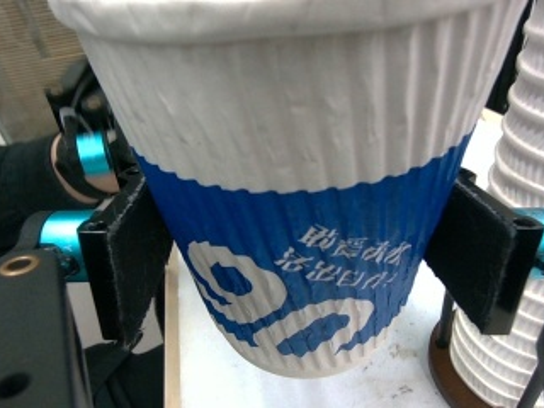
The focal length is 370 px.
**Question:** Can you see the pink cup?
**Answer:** no

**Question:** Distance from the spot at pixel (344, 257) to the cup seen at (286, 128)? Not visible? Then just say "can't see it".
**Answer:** approx. 3.1 centimeters

